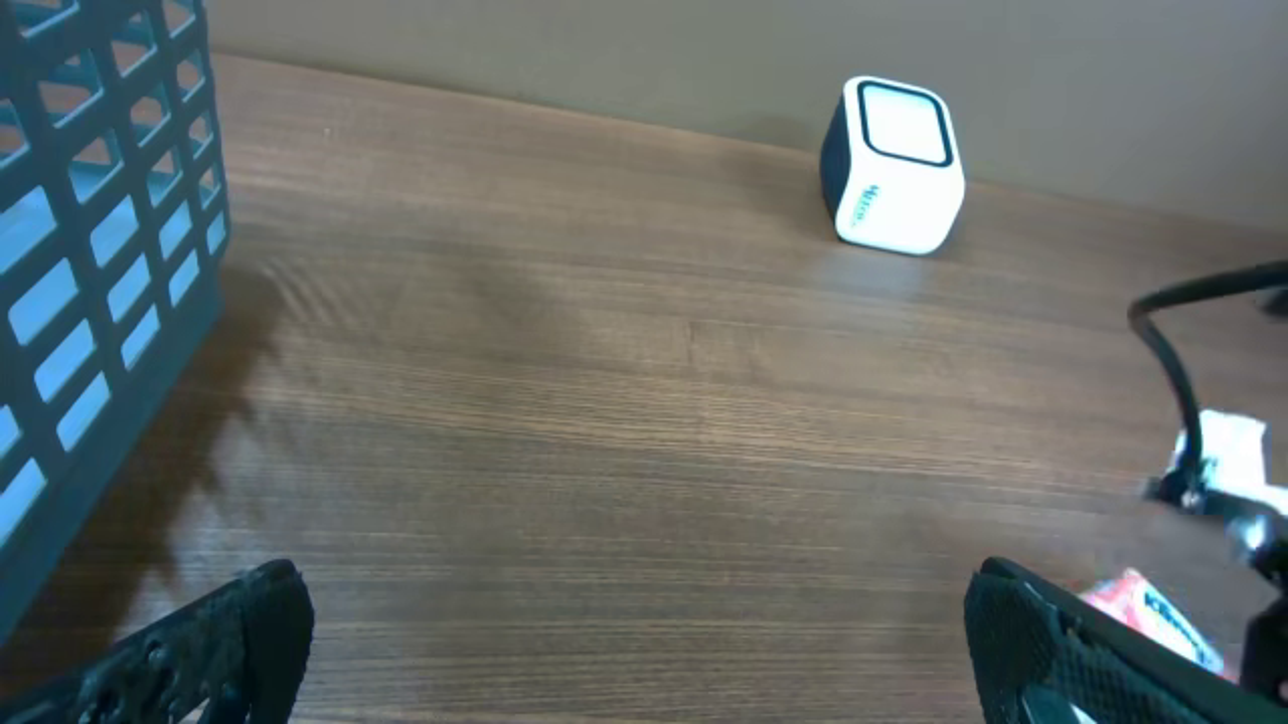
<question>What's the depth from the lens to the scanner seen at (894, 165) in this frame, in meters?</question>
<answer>0.466 meters</answer>
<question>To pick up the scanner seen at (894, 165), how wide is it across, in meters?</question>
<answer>0.111 meters</answer>
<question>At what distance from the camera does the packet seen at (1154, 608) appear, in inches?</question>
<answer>10.2 inches</answer>
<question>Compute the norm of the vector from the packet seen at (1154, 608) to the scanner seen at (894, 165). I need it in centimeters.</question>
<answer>31.8 centimeters</answer>
